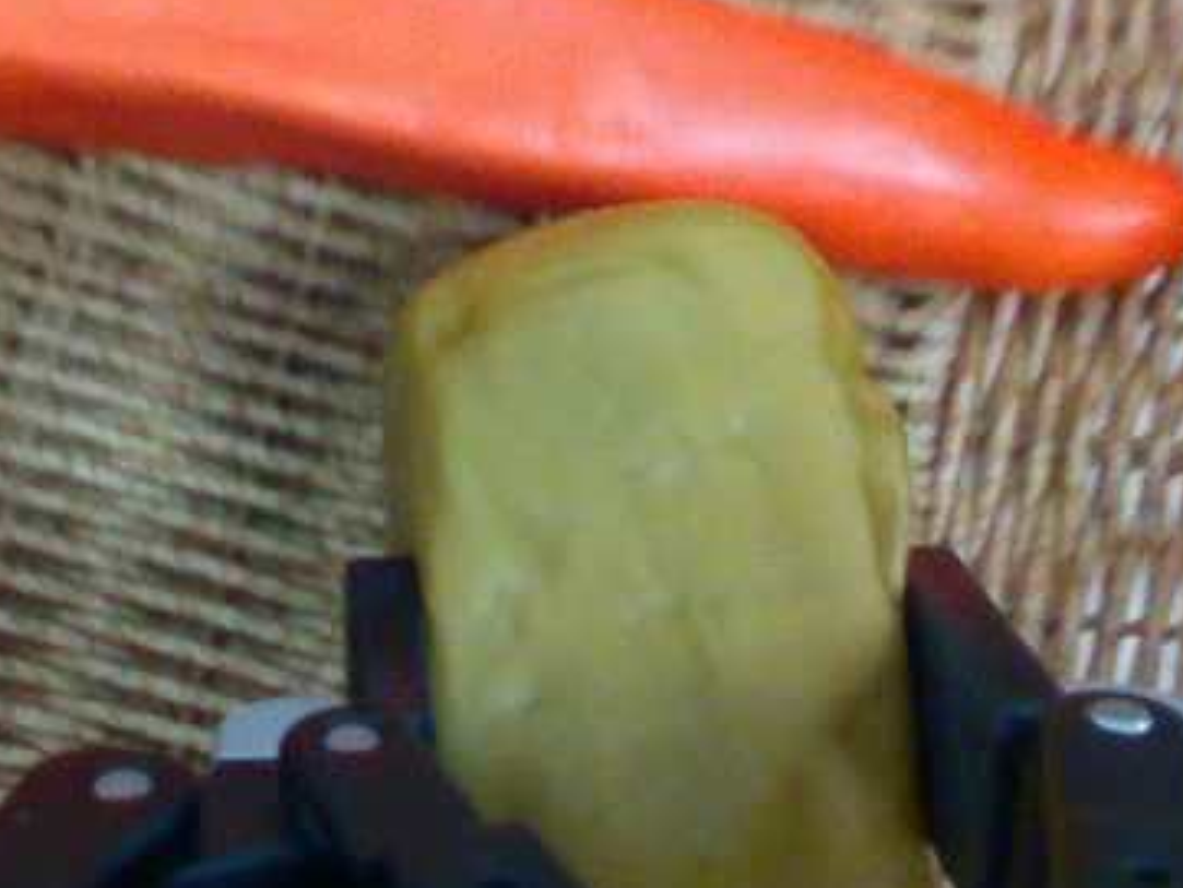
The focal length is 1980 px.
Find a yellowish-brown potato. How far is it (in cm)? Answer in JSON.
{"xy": [660, 555], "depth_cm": 18.3}
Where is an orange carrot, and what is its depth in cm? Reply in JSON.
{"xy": [398, 14], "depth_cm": 23.5}
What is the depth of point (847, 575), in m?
0.182
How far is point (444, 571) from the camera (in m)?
0.184
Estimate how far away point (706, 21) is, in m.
0.242
